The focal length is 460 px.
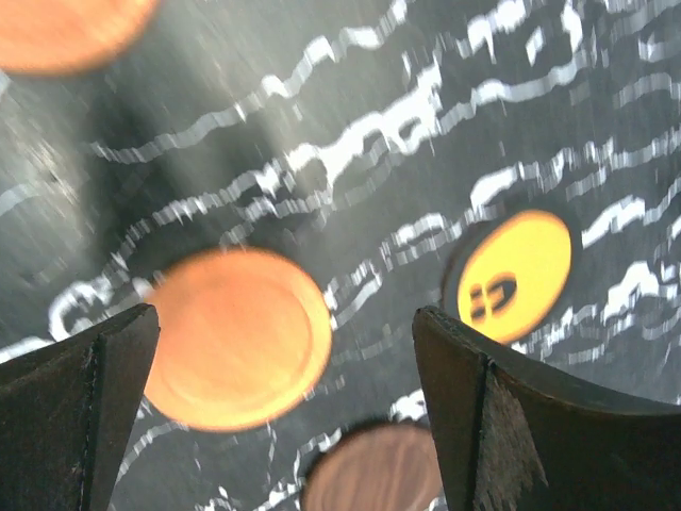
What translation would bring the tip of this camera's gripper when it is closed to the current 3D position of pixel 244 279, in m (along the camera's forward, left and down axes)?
(0.047, 0.022, -0.009)

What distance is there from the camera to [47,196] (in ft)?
0.53

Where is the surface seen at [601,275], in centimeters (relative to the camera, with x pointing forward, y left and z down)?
(27.8, -15.1, 1.1)

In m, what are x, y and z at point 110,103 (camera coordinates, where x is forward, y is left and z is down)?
(0.159, 0.082, -0.054)

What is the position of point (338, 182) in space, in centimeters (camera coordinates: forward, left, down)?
(20.0, 0.1, -3.1)

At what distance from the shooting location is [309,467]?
9.95 inches

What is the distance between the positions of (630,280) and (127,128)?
0.941 ft

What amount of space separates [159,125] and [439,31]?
119 mm

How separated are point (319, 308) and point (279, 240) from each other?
0.04 m

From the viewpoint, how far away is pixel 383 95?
194mm

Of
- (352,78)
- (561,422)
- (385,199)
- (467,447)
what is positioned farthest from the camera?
(385,199)

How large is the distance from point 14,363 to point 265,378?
0.444 ft

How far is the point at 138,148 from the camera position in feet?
0.55

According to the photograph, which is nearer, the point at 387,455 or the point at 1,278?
the point at 1,278

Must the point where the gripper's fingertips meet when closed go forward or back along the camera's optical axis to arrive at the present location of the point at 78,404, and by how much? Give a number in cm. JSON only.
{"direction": "back", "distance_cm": 5.4}

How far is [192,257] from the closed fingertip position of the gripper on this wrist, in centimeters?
6.2

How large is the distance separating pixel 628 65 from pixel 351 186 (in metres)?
0.15

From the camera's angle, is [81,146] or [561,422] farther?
[81,146]

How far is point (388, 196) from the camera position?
0.21 metres

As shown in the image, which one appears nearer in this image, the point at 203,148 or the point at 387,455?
the point at 203,148

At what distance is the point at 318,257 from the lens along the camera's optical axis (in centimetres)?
21.0

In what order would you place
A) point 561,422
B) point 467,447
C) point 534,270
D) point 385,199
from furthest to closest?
1. point 534,270
2. point 385,199
3. point 467,447
4. point 561,422

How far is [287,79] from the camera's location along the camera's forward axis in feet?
0.58

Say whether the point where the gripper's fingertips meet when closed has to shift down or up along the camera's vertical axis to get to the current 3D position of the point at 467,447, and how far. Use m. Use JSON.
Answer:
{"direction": "down", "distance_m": 0.024}

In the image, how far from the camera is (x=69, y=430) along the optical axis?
0.297ft

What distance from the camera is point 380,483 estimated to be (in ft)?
0.88

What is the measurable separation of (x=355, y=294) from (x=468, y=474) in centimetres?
12.6
